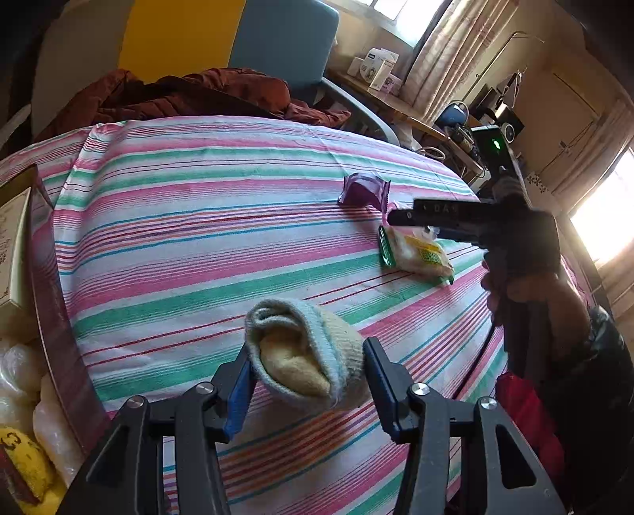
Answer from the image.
> Which object lies further away from the lens, the spot at (270, 293) or the rolled sock at (304, 352)?
The spot at (270, 293), it's more distant.
> Which object lies further away from the lens, the spot at (268, 113) or the spot at (141, 354)?
The spot at (268, 113), it's more distant.
> Which object lies further away from the lens, the spot at (254, 383) or the spot at (185, 464)?
The spot at (254, 383), it's more distant.
> Which object lies further away from the lens, the spot at (147, 252) or the spot at (281, 134)?
The spot at (281, 134), it's more distant.
> Estimate the true distance between the spot at (141, 354) and the spot at (147, 252).
Estimated: 7.6 centimeters.
